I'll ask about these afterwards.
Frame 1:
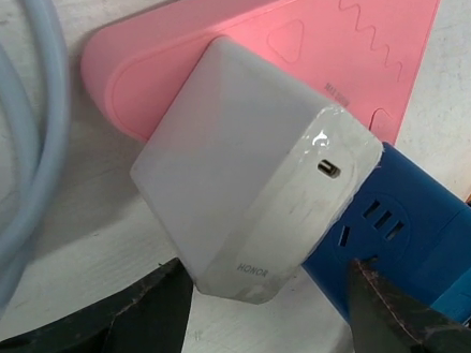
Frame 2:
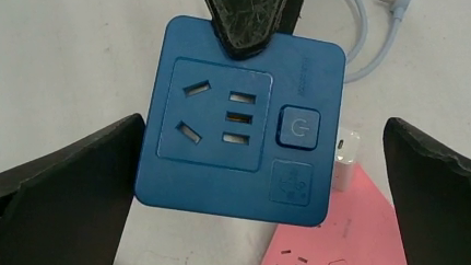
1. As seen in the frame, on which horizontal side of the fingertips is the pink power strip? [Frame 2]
right
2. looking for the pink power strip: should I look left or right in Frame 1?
right
